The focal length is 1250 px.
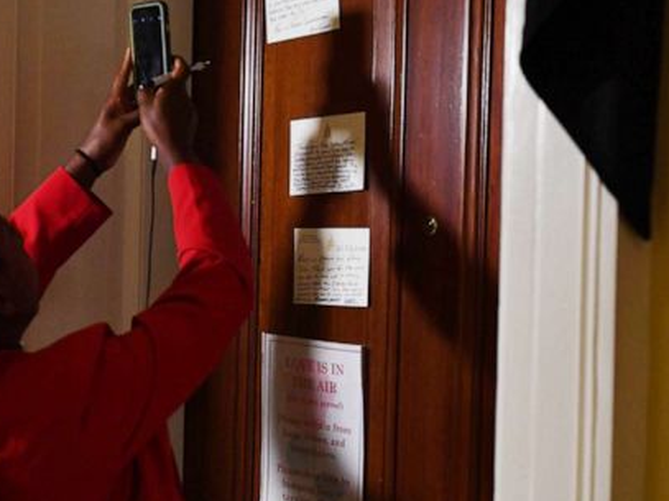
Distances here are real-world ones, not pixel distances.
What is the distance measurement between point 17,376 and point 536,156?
1.99 feet

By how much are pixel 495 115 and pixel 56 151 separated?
0.67 m

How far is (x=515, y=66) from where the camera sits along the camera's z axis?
1183mm

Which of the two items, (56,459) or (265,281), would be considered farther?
(265,281)

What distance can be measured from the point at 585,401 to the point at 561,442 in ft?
0.15

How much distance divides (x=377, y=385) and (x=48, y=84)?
64 centimetres

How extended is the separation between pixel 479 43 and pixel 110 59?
0.61 meters

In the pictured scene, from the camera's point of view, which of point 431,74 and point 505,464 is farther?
point 431,74

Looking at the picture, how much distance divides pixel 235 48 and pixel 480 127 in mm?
445

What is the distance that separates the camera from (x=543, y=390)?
1.16m

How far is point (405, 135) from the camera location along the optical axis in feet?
5.29

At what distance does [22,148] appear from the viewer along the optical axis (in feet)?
5.87

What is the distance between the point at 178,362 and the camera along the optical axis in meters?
1.41

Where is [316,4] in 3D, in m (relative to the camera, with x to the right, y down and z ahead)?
(-0.02, -0.33, 1.69)

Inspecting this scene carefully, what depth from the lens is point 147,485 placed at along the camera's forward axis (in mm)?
1500

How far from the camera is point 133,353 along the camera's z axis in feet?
4.55

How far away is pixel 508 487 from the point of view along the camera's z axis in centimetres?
119

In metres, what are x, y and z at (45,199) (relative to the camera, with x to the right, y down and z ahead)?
(-0.37, -0.07, 1.63)

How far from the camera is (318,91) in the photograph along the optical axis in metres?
1.70

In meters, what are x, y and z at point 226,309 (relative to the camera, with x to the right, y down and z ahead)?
(-0.12, 0.07, 1.45)
